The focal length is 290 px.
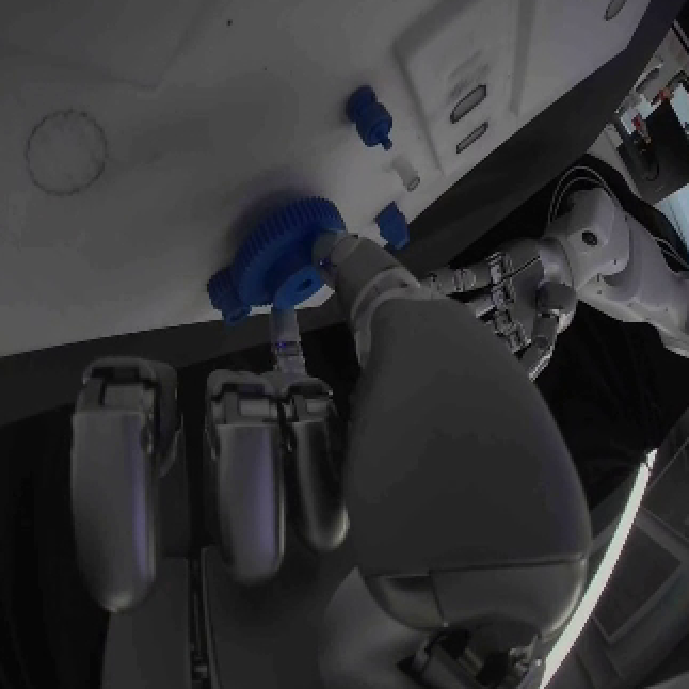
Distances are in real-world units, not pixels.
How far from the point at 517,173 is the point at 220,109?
384mm

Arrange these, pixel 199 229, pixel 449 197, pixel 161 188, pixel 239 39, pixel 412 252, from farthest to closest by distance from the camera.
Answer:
pixel 412 252, pixel 449 197, pixel 199 229, pixel 161 188, pixel 239 39

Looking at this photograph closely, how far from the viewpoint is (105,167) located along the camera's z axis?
60mm

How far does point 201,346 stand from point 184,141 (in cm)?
16.8

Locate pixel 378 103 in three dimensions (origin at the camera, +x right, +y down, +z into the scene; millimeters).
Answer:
(14, -77, 99)

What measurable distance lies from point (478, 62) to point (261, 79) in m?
0.097

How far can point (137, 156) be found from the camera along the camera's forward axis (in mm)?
66

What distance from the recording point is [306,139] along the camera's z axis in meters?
0.105

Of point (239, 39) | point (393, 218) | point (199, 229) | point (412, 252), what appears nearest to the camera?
point (239, 39)

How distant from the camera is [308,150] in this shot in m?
0.111

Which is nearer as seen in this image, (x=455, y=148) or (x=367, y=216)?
(x=455, y=148)

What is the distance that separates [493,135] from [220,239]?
0.199 metres

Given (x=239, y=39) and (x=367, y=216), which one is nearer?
(x=239, y=39)

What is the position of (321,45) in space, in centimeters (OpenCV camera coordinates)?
(-0.8, -7.5, 7.1)

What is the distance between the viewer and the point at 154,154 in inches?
2.72

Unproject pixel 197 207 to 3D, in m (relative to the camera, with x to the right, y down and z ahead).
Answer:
(-0.058, -0.043, 0.099)

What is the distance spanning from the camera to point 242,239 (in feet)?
0.444

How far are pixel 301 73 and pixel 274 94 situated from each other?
0.035 ft

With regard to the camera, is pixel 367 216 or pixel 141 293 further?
pixel 367 216

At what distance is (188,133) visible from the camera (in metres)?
0.072

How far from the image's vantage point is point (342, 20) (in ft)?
0.218

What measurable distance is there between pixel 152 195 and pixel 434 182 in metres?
0.195

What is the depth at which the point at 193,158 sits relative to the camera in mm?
80
